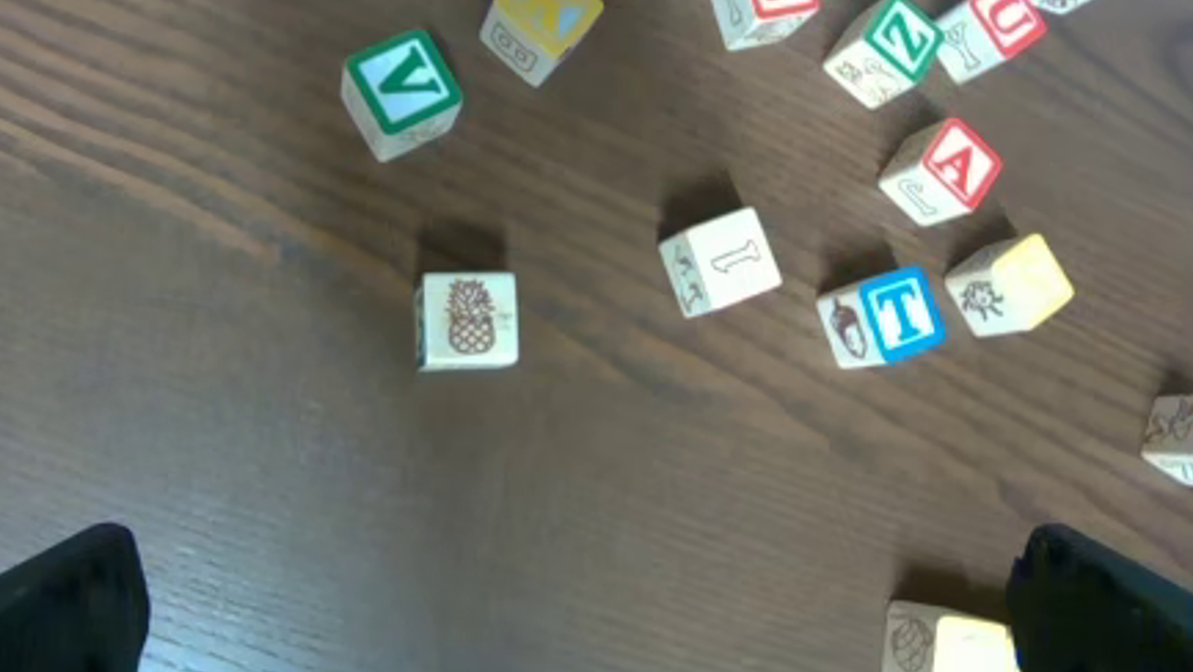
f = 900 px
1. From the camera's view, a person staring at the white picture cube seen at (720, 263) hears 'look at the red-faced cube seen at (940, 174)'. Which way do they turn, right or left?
Right.
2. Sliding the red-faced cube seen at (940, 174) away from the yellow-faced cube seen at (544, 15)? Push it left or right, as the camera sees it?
Right.
